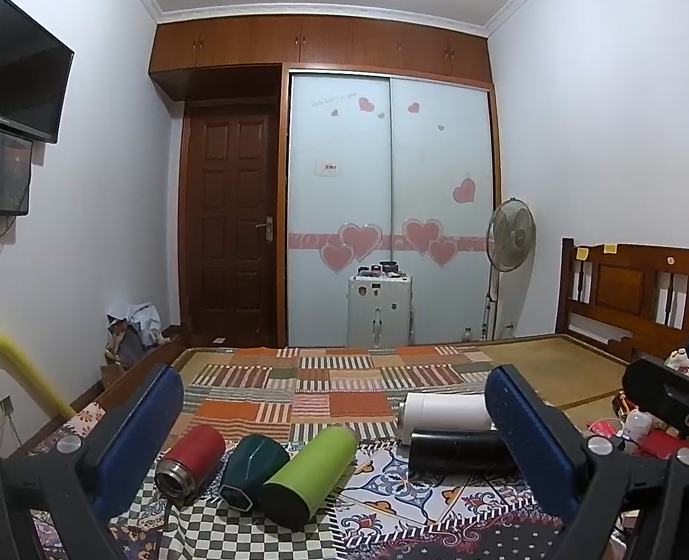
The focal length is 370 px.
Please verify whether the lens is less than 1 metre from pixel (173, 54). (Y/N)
N
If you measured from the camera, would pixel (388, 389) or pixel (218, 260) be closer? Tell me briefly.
Pixel (388, 389), it seems.
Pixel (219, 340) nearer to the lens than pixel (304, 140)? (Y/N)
N
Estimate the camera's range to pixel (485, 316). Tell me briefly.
Maybe 2.37 metres.
